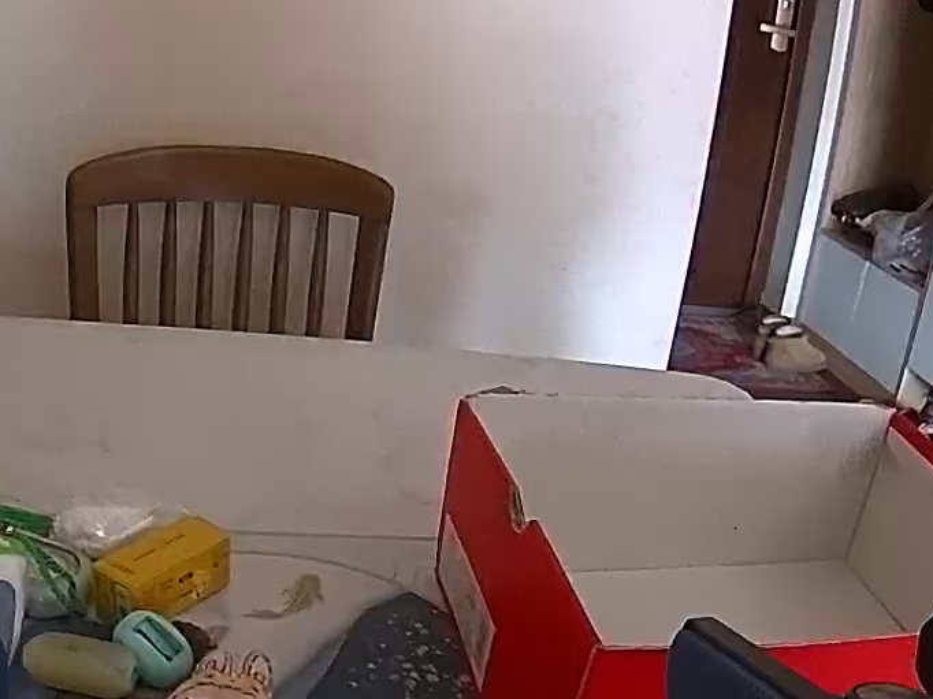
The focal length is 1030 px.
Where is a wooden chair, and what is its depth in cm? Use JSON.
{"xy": [227, 238], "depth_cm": 145.7}
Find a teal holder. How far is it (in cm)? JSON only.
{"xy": [153, 646], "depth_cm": 45.5}
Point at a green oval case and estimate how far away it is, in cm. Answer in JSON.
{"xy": [75, 668], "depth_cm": 42.9}
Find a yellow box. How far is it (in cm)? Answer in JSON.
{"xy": [164, 564], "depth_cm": 49.7}
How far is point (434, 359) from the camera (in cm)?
84.6
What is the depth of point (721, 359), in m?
3.02
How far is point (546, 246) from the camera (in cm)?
156.5
